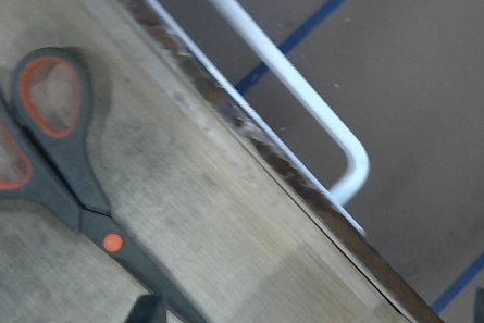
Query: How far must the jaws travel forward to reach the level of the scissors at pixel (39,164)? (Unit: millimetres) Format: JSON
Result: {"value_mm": 103}
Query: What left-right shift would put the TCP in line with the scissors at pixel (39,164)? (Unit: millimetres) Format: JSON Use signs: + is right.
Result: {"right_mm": -137}
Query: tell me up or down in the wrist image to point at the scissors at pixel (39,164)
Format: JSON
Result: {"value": "up"}
